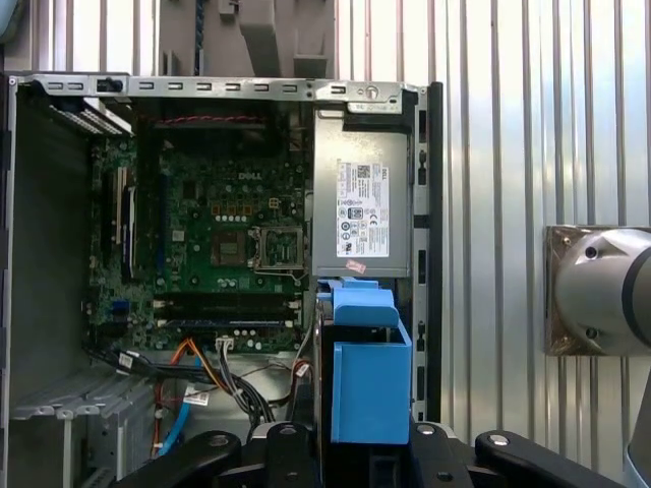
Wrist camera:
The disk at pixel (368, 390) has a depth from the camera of 105 millimetres.
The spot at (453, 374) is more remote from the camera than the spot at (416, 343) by 174 millimetres.
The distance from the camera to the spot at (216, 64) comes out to 477 millimetres.
